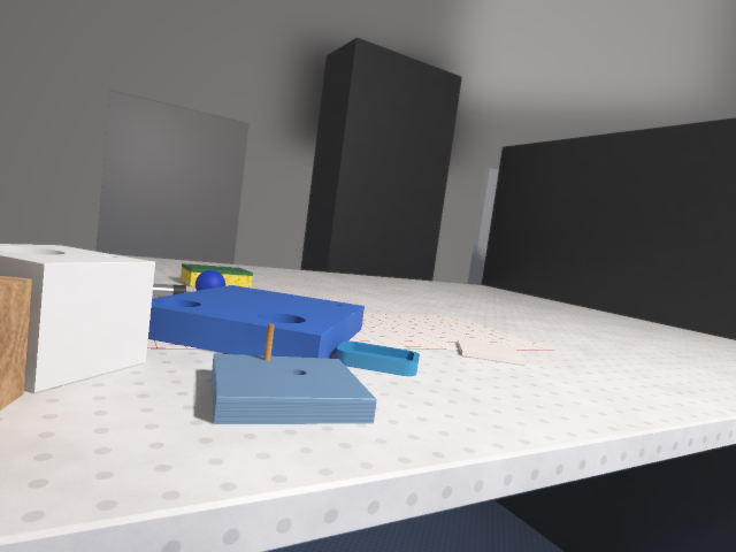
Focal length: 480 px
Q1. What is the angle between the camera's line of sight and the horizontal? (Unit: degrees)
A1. 5 deg

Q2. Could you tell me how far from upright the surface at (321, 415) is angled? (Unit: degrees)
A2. 0 deg

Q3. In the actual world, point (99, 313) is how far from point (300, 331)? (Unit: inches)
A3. 6in

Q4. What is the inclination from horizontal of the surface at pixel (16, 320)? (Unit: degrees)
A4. 90 deg

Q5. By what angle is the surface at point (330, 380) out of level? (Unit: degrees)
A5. 0 deg

